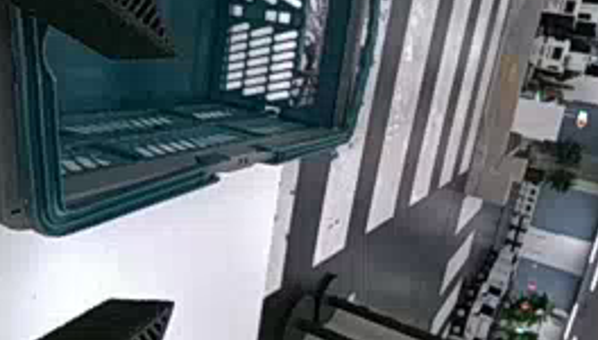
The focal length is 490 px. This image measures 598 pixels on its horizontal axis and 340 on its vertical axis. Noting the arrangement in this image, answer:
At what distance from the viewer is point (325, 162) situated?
252.7 centimetres

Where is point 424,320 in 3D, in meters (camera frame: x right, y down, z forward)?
(1.695, 2.029, 6.432)

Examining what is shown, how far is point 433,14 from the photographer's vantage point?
132.80 inches

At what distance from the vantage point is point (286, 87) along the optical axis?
1.518ft

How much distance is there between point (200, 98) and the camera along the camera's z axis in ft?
1.60

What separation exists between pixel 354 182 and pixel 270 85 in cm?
249.4

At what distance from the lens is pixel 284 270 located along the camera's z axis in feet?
8.03

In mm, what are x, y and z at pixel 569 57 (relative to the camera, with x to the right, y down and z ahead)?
(4737, -1972, 8181)

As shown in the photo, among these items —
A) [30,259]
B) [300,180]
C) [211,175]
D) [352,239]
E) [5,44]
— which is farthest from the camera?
[352,239]

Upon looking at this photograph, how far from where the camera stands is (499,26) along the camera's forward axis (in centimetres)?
545.6

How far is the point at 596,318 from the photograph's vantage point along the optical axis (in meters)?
9.26

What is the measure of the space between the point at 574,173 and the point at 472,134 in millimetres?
9079

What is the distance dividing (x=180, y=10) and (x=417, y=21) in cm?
296.3

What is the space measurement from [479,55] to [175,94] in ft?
16.46

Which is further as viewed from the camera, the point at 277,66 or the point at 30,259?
the point at 277,66

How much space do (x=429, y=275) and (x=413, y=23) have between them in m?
3.58

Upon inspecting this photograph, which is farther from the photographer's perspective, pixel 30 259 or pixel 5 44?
pixel 30 259

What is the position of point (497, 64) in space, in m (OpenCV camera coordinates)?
(2.513, -1.338, 6.022)

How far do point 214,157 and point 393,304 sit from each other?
4.57m

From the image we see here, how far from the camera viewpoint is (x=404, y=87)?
325.3 centimetres

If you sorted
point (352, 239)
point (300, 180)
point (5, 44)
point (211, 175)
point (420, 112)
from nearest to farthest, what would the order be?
point (5, 44) < point (211, 175) < point (300, 180) < point (352, 239) < point (420, 112)

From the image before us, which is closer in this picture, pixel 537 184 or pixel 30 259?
pixel 30 259

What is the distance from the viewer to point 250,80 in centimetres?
48.1
